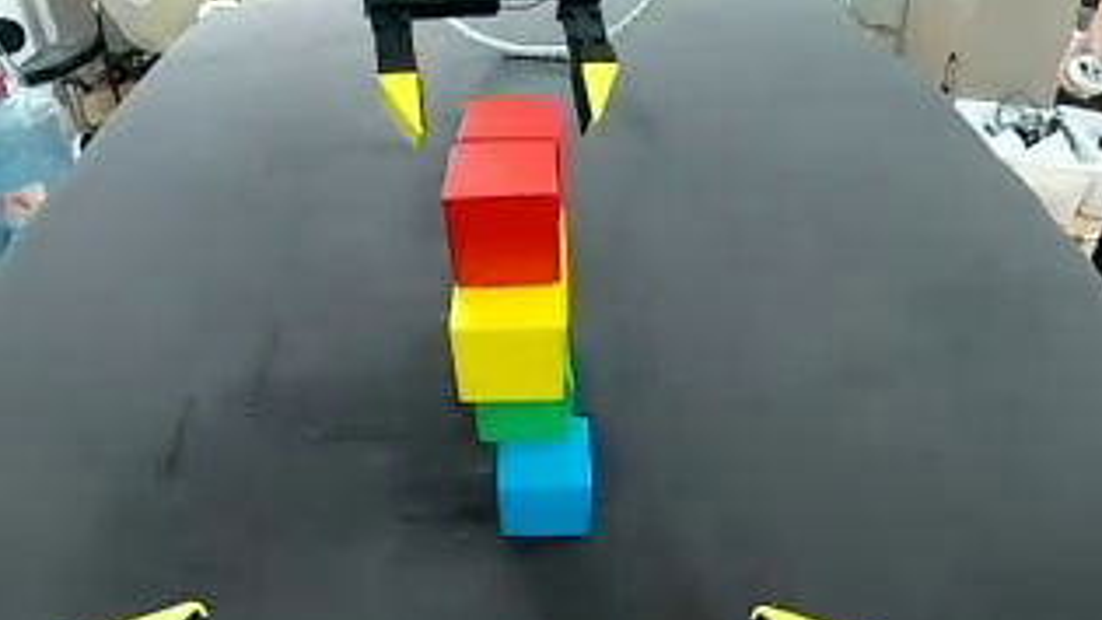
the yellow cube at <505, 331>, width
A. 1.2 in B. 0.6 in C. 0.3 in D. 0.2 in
A. 1.2 in
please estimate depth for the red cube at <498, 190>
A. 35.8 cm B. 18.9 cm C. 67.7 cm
B. 18.9 cm
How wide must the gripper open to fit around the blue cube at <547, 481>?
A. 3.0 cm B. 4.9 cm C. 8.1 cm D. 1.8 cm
A. 3.0 cm
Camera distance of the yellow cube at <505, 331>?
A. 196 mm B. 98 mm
A. 196 mm
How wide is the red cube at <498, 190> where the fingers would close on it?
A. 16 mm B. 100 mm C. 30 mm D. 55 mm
C. 30 mm
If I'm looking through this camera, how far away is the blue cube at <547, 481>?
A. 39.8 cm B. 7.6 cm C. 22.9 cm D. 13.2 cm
C. 22.9 cm
